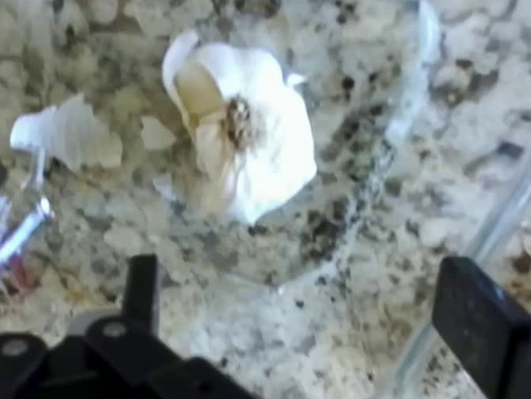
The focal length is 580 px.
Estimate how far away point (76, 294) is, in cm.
26.2
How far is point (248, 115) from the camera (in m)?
0.177
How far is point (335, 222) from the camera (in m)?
0.231
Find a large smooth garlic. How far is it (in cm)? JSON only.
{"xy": [237, 100], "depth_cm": 17.6}
